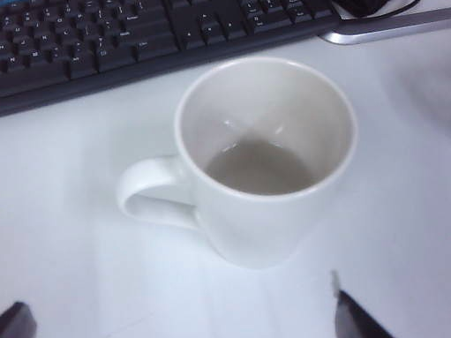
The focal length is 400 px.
Query: Ignoring left-right and up-down, how far ahead of the fingers along the approach axis is the white cup located at column 274, row 101?
Result: 14.7 centimetres.
Query: Ignoring left-right and up-down, how far ahead of the fingers along the approach axis is the black keyboard located at column 18, row 53?
Result: 28.6 centimetres.
Query: Can you see if the black keyboard located at column 18, row 53 is left of the fingertips?
Result: Yes.
Query: How far do I need to slide sideways to line up with the white cup located at column 274, row 101?
Result: Right by 3.9 centimetres.
